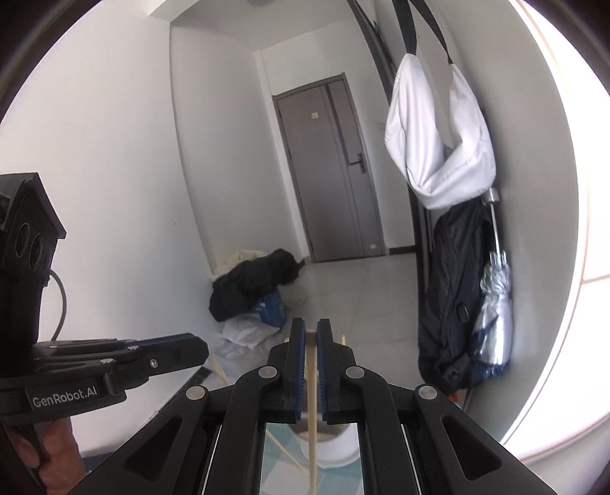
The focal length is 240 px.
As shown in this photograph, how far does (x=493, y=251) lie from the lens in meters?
0.327

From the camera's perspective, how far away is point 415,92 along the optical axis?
0.312 meters

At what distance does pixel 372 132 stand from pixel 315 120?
606 millimetres

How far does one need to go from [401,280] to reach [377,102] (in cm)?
174.7

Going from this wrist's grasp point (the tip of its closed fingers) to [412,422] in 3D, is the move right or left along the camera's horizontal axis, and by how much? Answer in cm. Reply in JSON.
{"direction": "right", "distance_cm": 3.2}

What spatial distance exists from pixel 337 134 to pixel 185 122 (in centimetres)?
152.3

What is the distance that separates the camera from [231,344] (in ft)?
3.999

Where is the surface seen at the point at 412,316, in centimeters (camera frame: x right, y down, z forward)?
(60.8, 31.4, 131.1)

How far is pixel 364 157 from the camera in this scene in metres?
2.153

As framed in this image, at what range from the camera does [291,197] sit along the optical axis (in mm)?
2510

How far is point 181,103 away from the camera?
108.7cm

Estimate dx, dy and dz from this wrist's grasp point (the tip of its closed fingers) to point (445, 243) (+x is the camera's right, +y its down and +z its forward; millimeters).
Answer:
(240, -74, 247)

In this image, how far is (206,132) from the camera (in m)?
1.344

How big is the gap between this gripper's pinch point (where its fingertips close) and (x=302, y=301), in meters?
1.706

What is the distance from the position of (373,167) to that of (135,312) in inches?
89.92

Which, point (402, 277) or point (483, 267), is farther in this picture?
point (402, 277)

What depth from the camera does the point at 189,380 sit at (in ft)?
3.367

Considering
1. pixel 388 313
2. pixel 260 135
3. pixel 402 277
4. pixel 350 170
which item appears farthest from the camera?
pixel 350 170

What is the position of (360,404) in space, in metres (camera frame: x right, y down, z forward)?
(0.016, 0.046, 0.066)

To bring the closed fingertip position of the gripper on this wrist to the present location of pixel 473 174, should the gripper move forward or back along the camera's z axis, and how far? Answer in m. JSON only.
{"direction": "forward", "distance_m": 0.148}

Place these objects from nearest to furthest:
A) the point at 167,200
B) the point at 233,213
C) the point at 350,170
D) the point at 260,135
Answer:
1. the point at 167,200
2. the point at 233,213
3. the point at 260,135
4. the point at 350,170

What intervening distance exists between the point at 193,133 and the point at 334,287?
5.323 feet

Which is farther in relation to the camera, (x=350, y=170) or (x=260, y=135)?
(x=350, y=170)

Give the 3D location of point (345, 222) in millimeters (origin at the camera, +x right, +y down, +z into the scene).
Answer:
(362, -450, 2485)

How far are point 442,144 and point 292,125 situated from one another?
92.45 inches

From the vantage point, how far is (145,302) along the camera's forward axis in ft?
2.921

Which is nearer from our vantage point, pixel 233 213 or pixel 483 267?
pixel 483 267
